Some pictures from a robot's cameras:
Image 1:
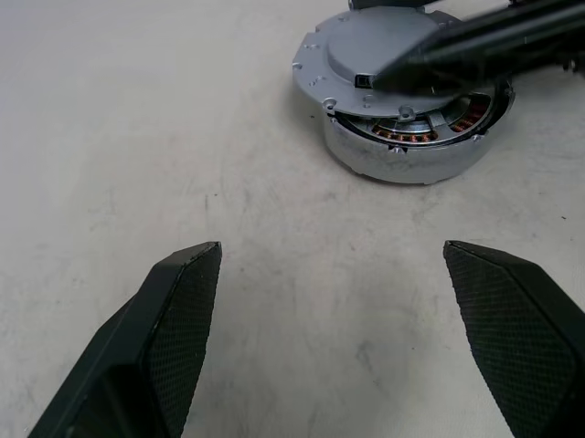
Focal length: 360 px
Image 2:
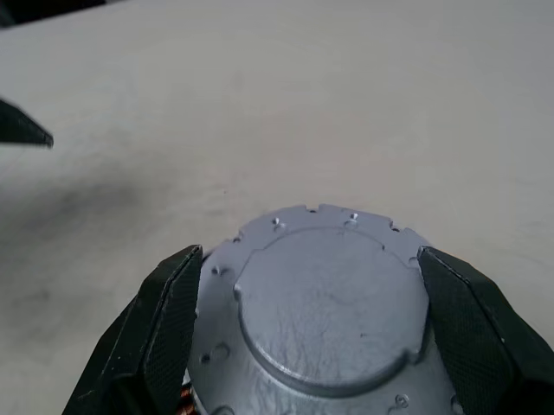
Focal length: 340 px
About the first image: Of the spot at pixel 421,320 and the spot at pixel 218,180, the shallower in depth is the spot at pixel 421,320.
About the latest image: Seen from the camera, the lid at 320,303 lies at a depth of 9 cm.
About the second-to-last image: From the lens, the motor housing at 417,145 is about 15 cm away.
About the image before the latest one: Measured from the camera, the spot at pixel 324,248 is 16 cm away.
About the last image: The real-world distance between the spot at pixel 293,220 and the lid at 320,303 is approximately 3 cm.
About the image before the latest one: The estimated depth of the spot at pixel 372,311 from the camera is 14 cm.
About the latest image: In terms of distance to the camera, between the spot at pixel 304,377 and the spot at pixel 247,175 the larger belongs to the spot at pixel 247,175.
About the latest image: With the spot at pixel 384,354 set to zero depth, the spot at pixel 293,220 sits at 3 cm.
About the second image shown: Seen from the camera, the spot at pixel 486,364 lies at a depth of 7 cm.
